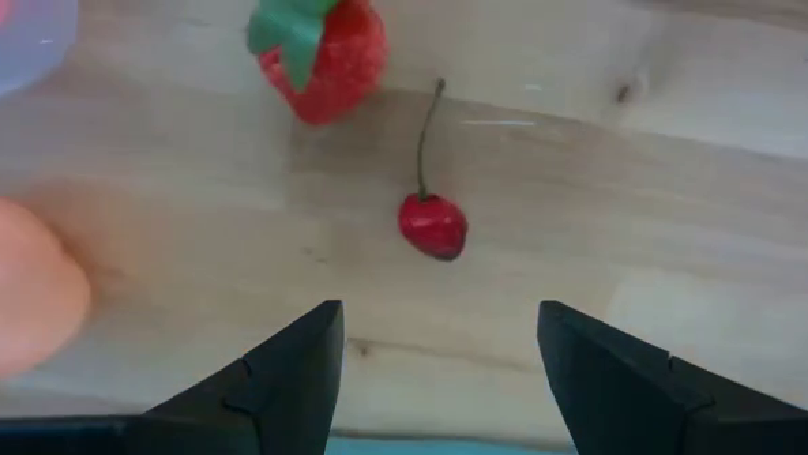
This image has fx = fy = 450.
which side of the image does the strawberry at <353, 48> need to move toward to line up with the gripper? right
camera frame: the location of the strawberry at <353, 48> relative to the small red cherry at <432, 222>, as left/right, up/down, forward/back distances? 0.8 inches to the left, 1.5 inches up, 1.4 inches back
